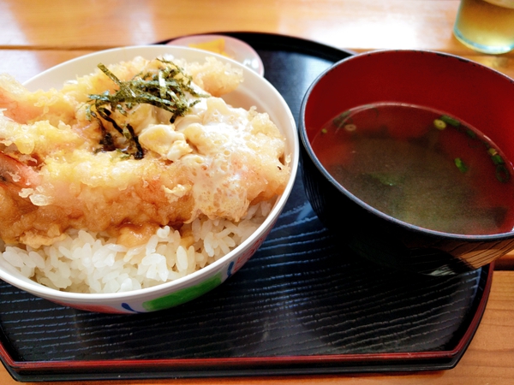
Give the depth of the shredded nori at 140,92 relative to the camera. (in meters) 0.255 m
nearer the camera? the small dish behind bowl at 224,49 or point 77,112 Point 77,112
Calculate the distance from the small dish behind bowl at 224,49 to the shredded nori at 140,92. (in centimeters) 15.4 cm
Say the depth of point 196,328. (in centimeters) 25.1 cm
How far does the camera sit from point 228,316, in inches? 10.0 in
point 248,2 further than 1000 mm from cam No
